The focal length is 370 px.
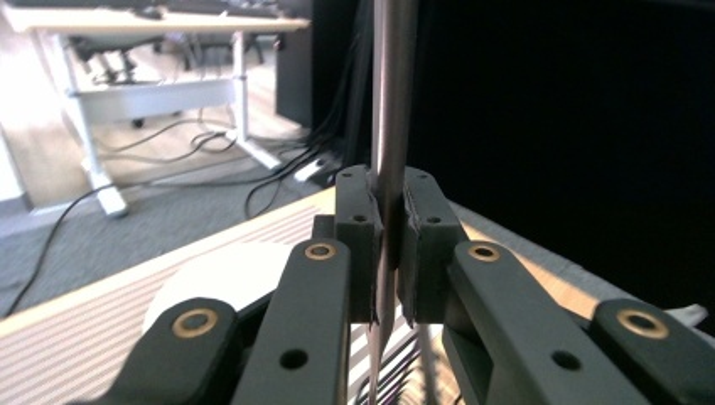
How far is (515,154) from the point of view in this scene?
2.931 feet

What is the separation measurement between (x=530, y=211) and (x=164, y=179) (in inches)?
64.38

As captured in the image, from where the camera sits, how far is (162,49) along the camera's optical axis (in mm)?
2929

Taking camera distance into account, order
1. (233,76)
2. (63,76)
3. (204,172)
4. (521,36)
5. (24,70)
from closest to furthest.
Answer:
(521,36) < (63,76) < (204,172) < (233,76) < (24,70)

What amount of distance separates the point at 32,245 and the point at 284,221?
127.9cm

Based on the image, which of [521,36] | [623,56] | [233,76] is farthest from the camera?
[233,76]

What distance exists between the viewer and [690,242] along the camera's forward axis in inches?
27.45

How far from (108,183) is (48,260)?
1.520 ft

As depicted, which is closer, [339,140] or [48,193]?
[48,193]

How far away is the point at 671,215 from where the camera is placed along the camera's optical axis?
70.7 centimetres

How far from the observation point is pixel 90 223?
1446 millimetres

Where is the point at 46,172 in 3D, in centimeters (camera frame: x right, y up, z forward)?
(-144.9, 13.5, 169.5)

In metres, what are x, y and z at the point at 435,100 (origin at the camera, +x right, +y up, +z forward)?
(0.221, 0.280, 1.006)

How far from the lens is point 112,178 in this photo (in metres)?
1.733

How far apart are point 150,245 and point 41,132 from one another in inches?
50.14

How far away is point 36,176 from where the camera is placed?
1.659m

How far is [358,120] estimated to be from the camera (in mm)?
1689

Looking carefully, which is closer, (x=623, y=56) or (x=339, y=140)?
(x=623, y=56)

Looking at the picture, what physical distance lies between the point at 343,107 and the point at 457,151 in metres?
1.228

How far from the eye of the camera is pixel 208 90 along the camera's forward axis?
2.052 metres

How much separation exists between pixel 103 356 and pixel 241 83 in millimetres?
1949

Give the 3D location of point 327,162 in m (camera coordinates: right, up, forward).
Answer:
(-0.162, 0.228, 2.147)

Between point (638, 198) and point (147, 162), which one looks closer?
point (638, 198)
